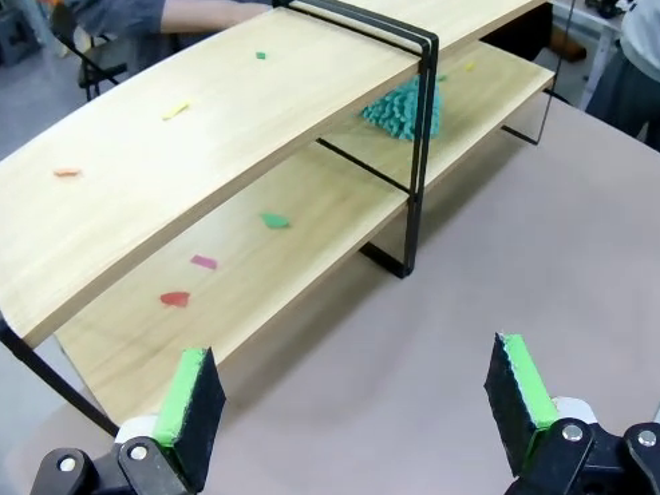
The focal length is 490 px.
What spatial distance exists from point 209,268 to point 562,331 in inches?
18.31

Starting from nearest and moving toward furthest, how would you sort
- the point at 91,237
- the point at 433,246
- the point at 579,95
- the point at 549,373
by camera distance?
the point at 91,237 < the point at 549,373 < the point at 433,246 < the point at 579,95

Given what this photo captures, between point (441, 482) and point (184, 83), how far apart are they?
19.37 inches

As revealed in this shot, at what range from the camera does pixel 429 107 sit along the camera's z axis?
17.86 inches

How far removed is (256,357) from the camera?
608mm

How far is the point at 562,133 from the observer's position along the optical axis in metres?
0.87

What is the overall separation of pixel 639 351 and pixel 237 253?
1.800 ft

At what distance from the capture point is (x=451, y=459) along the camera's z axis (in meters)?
0.51

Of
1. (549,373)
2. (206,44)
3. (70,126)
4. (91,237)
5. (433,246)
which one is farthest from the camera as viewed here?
(433,246)

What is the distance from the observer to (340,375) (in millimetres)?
588

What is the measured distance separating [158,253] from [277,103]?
237 millimetres

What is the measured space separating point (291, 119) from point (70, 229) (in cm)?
18.1

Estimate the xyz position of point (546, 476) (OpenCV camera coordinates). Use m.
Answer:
(0.041, 0.044, 0.079)

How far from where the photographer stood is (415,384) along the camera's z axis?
57.5 centimetres

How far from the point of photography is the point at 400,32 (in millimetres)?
415

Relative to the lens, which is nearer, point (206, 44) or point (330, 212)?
point (206, 44)

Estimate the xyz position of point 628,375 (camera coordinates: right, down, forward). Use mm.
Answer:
(398, 176, 551)

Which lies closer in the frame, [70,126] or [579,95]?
[70,126]

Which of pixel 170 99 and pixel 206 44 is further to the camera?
pixel 206 44

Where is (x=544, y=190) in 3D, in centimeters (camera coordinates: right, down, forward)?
(36.6, -9.6, 77.2)

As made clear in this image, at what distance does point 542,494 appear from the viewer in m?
0.07

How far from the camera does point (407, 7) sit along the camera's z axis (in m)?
0.49

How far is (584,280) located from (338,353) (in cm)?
37.9
